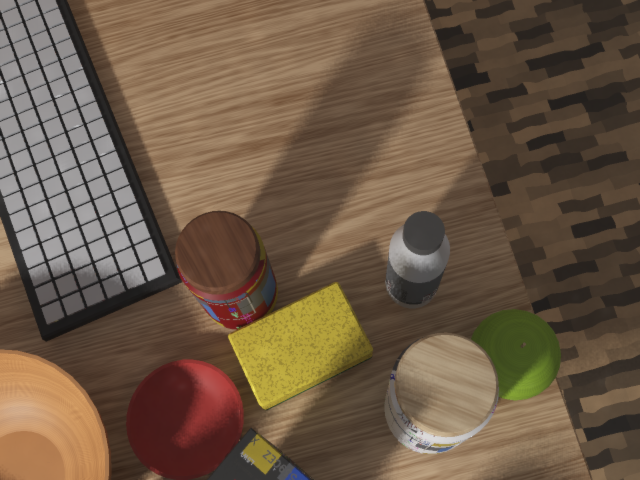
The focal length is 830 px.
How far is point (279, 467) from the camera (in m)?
0.507
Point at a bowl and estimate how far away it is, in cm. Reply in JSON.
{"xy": [184, 419], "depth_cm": 70.6}
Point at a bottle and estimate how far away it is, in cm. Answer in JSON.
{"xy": [417, 260], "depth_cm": 61.7}
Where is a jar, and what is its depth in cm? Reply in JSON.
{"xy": [226, 268], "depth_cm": 61.1}
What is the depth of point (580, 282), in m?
1.481
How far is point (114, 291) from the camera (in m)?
0.730
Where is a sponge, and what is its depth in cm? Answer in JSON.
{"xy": [300, 345], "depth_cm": 69.2}
